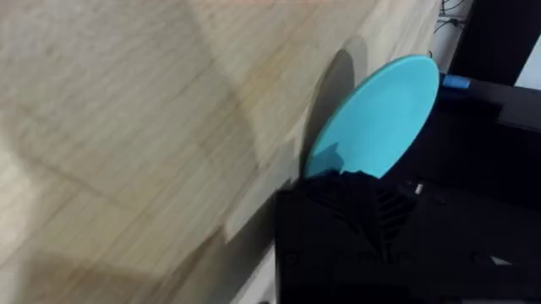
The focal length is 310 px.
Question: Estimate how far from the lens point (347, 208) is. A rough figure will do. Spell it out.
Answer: sixteen centimetres

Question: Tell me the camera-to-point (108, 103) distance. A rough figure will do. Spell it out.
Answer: six centimetres

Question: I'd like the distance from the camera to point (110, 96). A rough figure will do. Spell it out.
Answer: six centimetres

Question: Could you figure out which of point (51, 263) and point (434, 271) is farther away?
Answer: point (434, 271)

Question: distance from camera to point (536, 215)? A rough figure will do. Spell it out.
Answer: one hundred ninety centimetres

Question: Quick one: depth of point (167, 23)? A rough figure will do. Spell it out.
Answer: seven centimetres

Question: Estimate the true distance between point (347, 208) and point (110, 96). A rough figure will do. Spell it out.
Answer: thirteen centimetres

